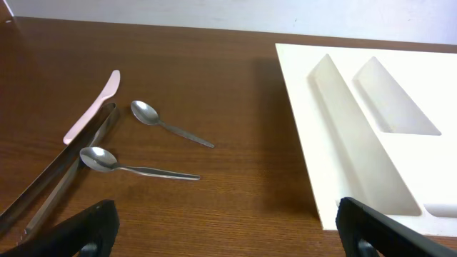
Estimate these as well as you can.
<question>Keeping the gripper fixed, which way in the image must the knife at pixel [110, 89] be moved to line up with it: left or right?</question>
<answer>right</answer>
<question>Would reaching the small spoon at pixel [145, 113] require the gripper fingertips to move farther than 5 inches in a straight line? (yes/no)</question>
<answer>Yes</answer>
